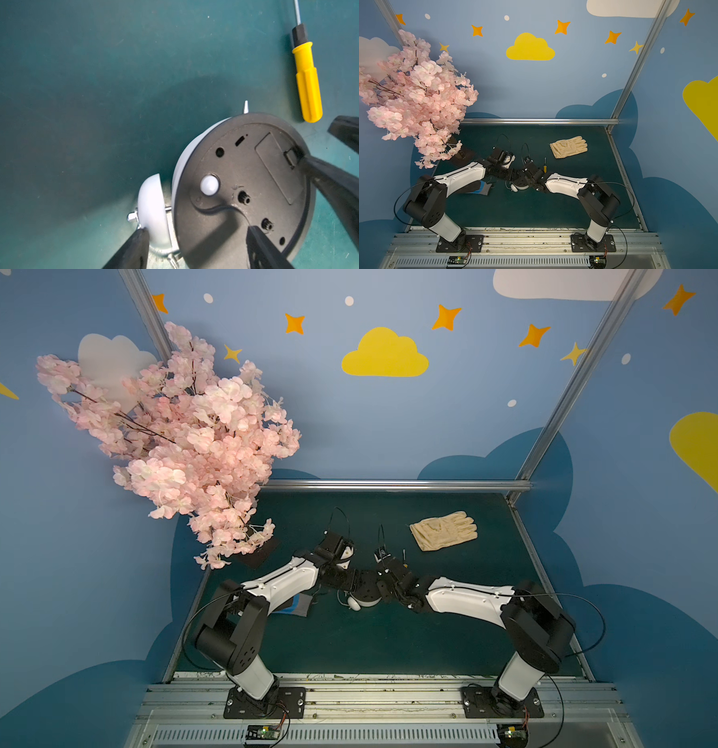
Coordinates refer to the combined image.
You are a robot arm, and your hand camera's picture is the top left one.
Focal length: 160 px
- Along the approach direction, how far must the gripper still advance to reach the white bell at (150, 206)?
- 0.009 m.
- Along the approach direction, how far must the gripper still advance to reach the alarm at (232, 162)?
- 0.023 m.
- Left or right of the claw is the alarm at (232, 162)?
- Right.
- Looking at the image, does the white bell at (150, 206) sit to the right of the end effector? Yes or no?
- No.
